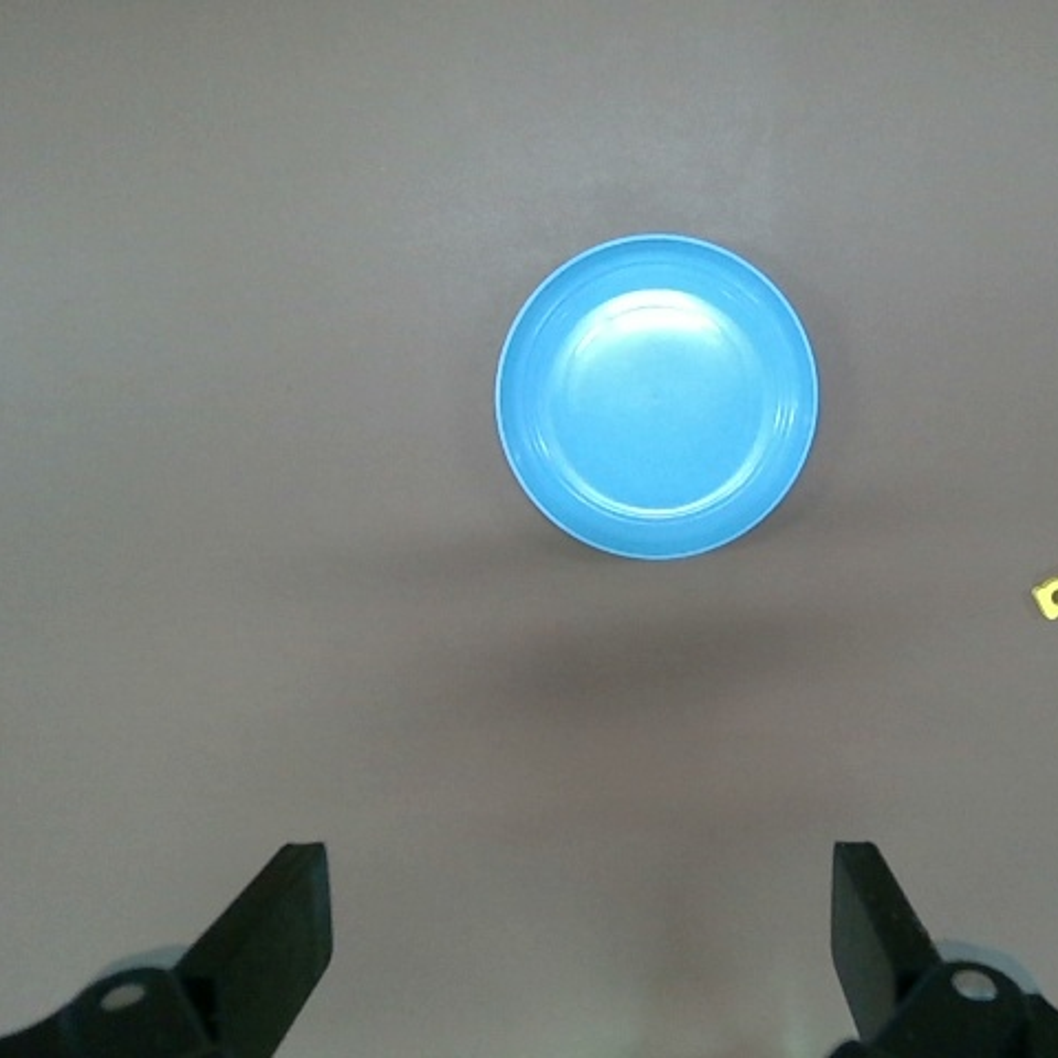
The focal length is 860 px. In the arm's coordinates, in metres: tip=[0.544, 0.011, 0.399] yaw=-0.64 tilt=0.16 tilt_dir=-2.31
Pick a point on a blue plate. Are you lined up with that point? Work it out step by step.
Blue plate: at (657, 373)
Going straight down, the gripper lands at: (630, 481)
Gap right in the picture: about 0.019 m
Gap up in the picture: about 0.068 m
Picture right, in the arm's axes = (cos(yaw), sin(yaw)) = (cos(-0.64), sin(-0.64)) = (0.802, -0.597)
Picture up, in the arm's axes = (-sin(yaw), cos(yaw)) = (0.597, 0.802)
Move = gap right * picture right + gap up * picture up = 0.019 * (0.802, -0.597) + 0.068 * (0.597, 0.802) = (0.056, 0.043) m
Goal = tip + move = (0.544, 0.011) + (0.056, 0.043) = (0.600, 0.054) m
Length of the move = sqrt(0.056^2 + 0.043^2) = 0.071 m
Lined up (within 0.02 m)? 0.071 >= 0.02, so no
